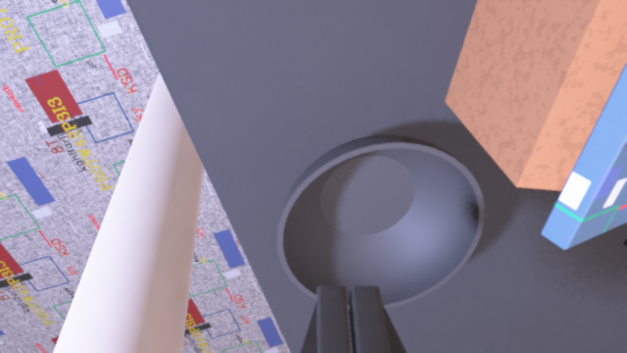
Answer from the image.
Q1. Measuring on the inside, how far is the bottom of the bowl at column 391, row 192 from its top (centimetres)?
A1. 3

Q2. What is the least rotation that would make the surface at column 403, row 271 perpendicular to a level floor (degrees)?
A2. 31

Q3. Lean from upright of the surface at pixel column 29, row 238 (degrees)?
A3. 90

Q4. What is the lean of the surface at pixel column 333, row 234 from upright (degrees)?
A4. 55

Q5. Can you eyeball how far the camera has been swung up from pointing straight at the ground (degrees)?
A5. 33

